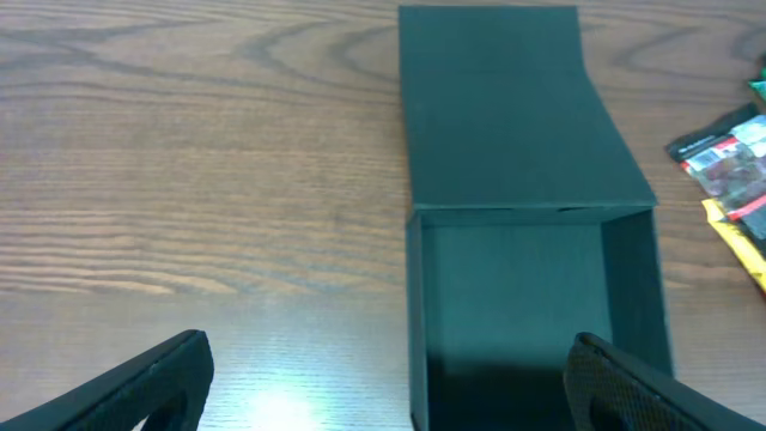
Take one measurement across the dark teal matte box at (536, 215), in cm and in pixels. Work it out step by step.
Physical size ≈ 20.2 cm
Endpoints: (410, 220), (653, 212)
Size in pixels = √((653 − 410)² + (220 − 212)²) = 243 px
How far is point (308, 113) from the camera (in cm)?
40.3
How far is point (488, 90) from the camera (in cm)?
39.8
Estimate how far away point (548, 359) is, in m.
0.367
